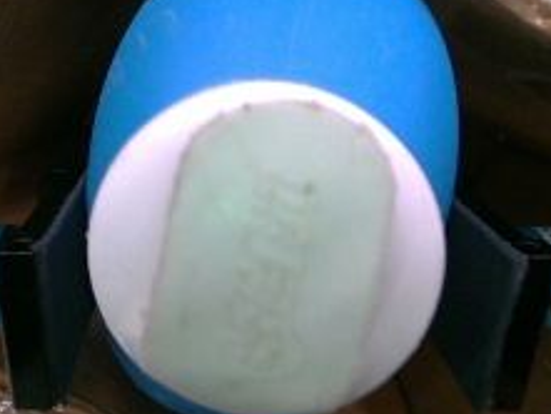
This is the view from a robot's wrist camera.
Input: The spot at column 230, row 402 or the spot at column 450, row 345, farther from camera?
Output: It would be the spot at column 450, row 345.
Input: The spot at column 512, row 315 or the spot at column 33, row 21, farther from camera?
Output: It would be the spot at column 33, row 21.
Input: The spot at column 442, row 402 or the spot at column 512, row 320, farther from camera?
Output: It would be the spot at column 442, row 402.
